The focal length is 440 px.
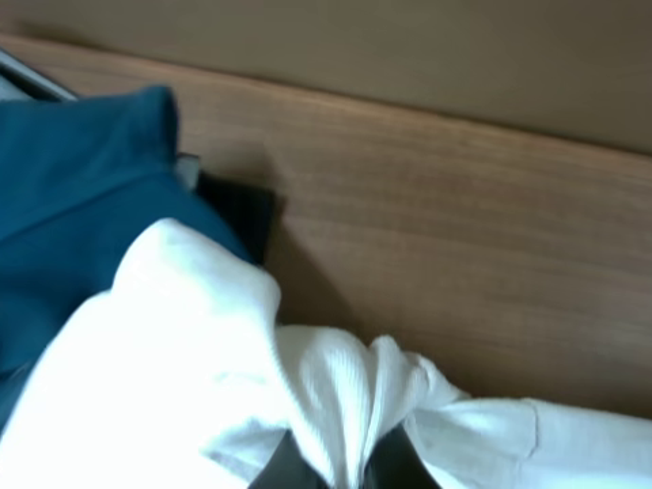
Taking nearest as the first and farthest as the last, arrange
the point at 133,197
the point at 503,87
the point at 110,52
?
the point at 133,197 < the point at 503,87 < the point at 110,52

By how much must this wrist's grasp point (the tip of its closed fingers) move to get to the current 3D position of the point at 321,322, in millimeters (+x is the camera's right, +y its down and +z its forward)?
(-7, 20, 213)

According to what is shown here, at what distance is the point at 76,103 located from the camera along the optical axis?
24.5 cm

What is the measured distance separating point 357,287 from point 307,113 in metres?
0.14

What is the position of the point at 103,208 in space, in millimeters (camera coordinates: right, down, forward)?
(-106, -17, 216)

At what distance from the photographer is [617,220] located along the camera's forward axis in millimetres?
319

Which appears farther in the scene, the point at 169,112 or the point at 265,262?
the point at 265,262

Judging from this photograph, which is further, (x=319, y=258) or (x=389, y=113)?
(x=389, y=113)

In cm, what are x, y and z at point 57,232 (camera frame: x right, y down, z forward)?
(-12.5, -0.5, 21.3)

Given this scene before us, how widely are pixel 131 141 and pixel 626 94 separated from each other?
11.62 inches

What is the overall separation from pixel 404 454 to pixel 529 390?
0.27 m

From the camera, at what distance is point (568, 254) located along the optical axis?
12.36 inches

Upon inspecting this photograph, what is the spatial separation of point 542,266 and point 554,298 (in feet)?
0.08

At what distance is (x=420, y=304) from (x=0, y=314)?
0.24m

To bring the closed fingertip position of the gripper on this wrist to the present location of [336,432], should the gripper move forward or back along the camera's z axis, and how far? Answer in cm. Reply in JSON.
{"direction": "back", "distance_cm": 2.3}

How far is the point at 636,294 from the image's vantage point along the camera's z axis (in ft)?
1.00

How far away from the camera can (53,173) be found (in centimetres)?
21.9

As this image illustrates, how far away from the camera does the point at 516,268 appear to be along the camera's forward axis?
313 millimetres

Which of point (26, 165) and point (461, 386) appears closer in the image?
point (26, 165)

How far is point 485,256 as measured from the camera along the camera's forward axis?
315mm

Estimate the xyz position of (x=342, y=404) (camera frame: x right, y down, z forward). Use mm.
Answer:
(3, 29, 79)

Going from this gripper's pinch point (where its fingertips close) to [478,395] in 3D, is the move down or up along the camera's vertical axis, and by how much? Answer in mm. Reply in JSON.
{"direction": "down", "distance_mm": 69}

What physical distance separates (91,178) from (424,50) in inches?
8.00

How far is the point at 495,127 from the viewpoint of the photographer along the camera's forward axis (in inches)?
13.28

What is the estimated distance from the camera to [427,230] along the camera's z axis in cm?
32.1

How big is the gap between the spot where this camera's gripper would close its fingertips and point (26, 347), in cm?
17.1

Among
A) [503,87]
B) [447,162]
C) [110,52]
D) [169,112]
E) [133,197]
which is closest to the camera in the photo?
[133,197]
